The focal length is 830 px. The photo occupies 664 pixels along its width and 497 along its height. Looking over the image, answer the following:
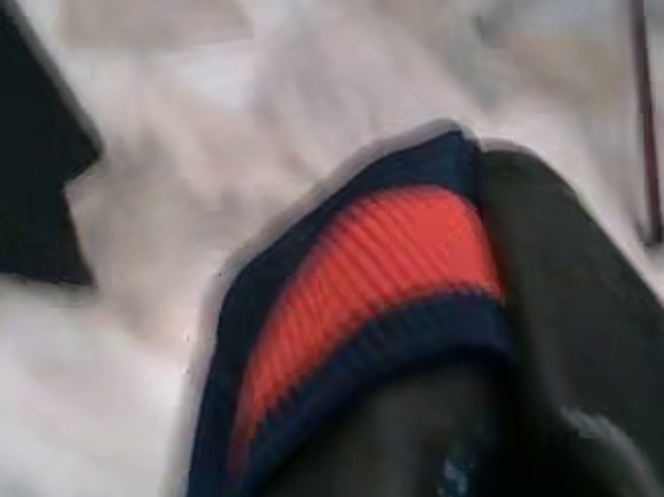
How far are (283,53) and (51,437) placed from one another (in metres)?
0.60

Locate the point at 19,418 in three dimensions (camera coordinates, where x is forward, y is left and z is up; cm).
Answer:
(86.1, 32.5, -17.7)

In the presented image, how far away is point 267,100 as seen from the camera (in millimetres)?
1108

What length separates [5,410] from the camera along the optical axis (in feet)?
2.84

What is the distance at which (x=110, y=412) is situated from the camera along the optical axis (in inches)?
33.91

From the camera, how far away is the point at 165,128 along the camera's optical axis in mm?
1081

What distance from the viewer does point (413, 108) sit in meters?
1.09

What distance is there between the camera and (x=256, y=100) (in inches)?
43.66

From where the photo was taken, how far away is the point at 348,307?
0.07m

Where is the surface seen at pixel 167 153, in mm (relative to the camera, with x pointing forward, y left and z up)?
(1057, 212, 123)

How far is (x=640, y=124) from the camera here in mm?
873

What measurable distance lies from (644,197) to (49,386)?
67.7 centimetres

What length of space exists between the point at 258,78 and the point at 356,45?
150 millimetres

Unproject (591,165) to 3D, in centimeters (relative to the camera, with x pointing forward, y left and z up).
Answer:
(101.7, -32.0, 10.3)

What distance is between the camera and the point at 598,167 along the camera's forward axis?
1.01 m
